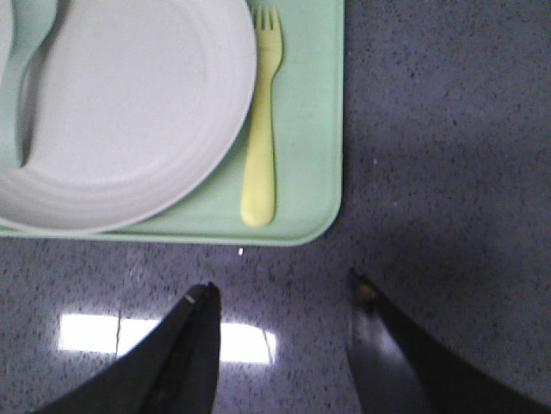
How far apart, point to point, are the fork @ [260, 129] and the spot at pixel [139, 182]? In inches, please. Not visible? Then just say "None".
About 3.5 inches.
